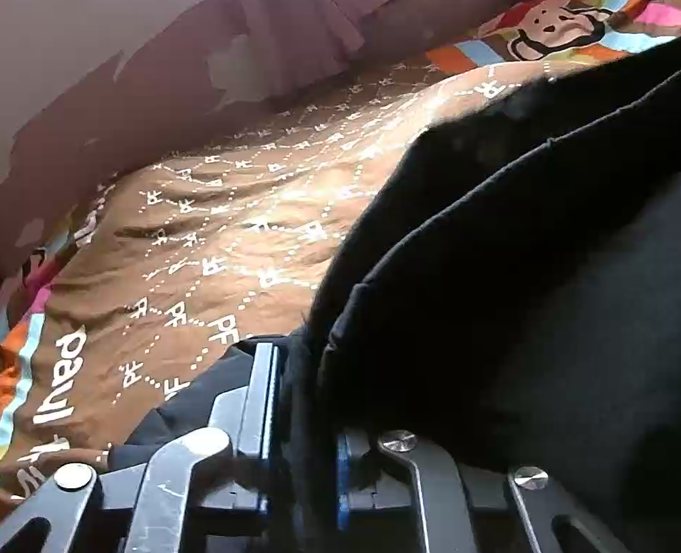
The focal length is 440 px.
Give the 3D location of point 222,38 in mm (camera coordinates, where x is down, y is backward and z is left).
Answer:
(-551, -872, 264)

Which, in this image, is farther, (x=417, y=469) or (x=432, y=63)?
(x=432, y=63)

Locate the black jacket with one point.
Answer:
(613, 275)

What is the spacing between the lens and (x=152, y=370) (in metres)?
0.351

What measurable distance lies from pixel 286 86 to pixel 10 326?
0.769 metres

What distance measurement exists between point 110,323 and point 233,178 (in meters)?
0.310

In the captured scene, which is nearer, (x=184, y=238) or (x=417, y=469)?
(x=417, y=469)

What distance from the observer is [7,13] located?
25.97 inches

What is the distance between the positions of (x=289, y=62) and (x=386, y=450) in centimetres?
95.5

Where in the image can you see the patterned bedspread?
(220, 218)

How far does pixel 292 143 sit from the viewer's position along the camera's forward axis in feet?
2.425

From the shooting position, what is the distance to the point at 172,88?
2.950ft

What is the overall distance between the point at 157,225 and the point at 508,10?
101.3 centimetres

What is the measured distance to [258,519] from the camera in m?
0.068

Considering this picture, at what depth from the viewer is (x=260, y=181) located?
0.632 m

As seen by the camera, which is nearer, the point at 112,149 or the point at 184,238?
the point at 184,238

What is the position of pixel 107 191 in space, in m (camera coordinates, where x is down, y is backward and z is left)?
(-0.165, -0.760, 0.457)

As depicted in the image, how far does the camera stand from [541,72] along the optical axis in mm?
423

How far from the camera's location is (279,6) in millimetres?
803
